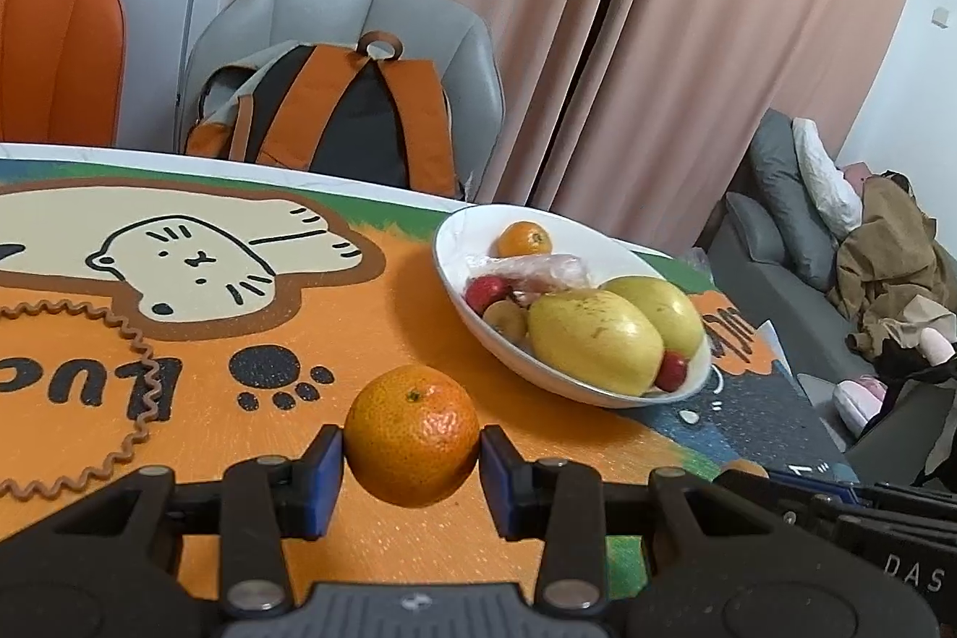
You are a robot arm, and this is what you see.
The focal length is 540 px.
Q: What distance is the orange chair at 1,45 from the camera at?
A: 63.4 cm
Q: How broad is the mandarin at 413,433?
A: 3.7 cm
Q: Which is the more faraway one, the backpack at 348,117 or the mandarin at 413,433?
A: The backpack
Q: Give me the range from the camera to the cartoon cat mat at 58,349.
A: 23.2 cm
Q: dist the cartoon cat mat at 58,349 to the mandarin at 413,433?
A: 20.7 cm
